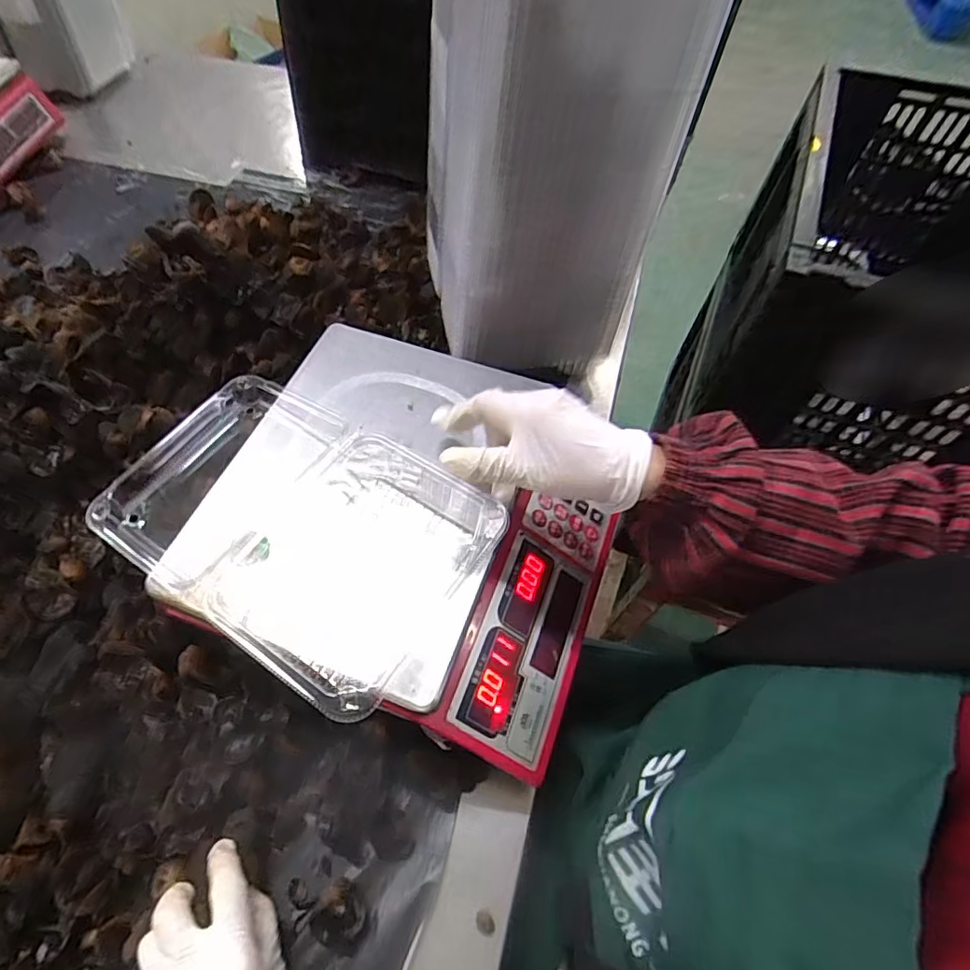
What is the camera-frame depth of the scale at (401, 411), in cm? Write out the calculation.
Edges: (333, 327), (538, 783)
Physical size parallel to the image plane ≈ 39.8 cm
Size in pixels = √((538 − 333)² + (783 − 327)²) = 500 px
Focal length ≈ 550 px
Depth = focal length × physical size / size in pixels = 550 × 39.8 / 500 = 43.8 cm
